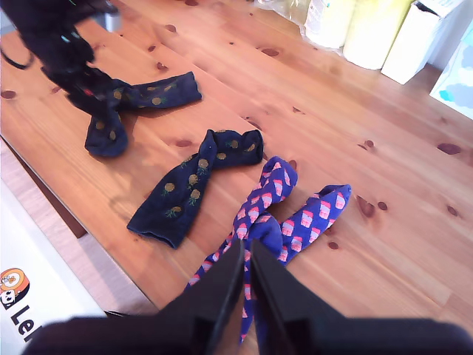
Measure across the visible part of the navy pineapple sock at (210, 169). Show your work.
Real size ≈ 23.0 cm
Endpoints: (147, 235), (247, 132)
Size in the image = sqrt((247 - 147)^2 + (235 - 132)^2) = 144 px
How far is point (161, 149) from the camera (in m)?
0.563
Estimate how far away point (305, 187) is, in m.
0.526
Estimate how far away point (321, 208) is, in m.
0.452
